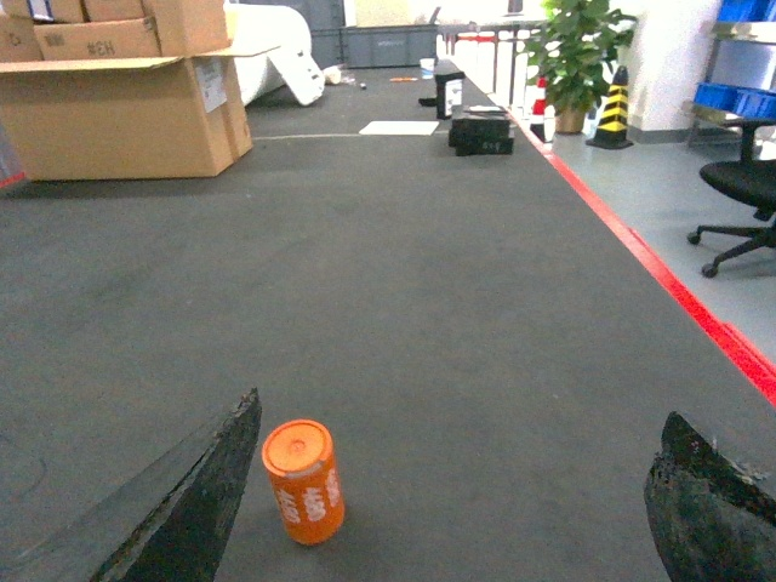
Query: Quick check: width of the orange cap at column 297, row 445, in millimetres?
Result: 44 millimetres wide.
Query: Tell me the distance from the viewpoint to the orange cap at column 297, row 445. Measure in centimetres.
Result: Somewhere near 32.2 centimetres.
